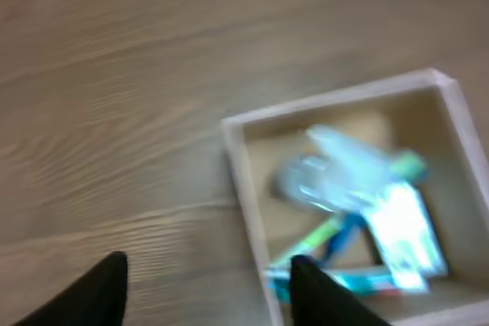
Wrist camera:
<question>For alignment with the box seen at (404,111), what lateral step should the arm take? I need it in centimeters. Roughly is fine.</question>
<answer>20 centimeters right</answer>
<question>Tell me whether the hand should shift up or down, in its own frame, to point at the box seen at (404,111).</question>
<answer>down</answer>
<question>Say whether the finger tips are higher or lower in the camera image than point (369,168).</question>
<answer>lower</answer>
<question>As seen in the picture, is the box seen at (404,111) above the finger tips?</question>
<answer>yes</answer>
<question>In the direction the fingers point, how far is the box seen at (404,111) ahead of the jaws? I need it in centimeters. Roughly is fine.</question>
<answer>23 centimeters</answer>
